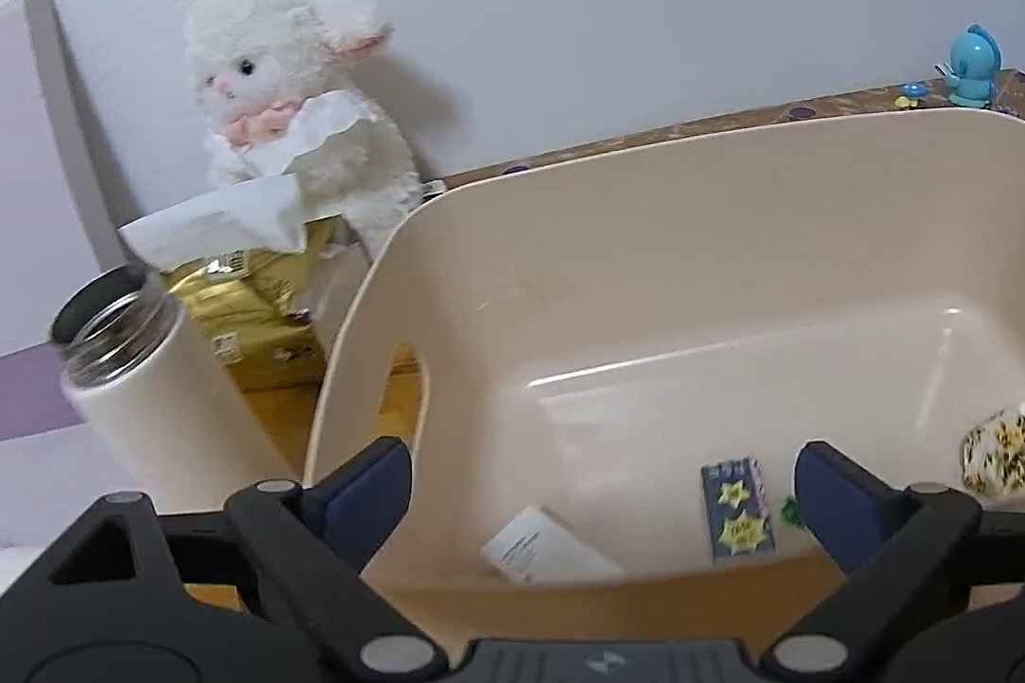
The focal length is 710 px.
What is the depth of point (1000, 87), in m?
0.583
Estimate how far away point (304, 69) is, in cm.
43.3
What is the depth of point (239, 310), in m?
0.399
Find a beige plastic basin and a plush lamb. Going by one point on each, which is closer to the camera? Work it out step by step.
Beige plastic basin: at (617, 323), depth ≈ 36.4 cm
Plush lamb: at (272, 50), depth ≈ 41.9 cm
Compare the depths: 36.4 < 41.9
Closer to the camera: beige plastic basin
